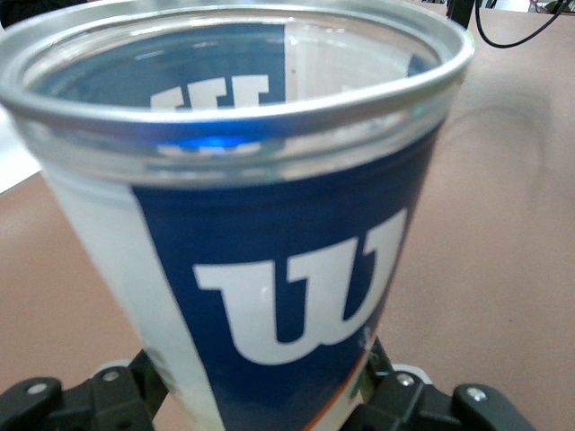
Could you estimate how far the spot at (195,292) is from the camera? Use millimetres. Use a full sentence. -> The spot at (195,292) appears at a camera distance of 75 millimetres.
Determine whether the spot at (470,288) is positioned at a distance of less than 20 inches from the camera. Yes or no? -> Yes
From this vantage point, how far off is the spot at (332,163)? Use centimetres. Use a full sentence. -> The spot at (332,163) lies at roughly 7 centimetres from the camera.
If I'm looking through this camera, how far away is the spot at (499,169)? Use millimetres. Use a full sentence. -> Measured from the camera, the spot at (499,169) is 387 millimetres away.
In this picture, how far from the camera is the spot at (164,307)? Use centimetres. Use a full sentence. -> The spot at (164,307) appears at a camera distance of 8 centimetres.
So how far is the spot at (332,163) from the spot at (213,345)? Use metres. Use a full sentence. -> The distance from the spot at (332,163) to the spot at (213,345) is 0.05 metres.
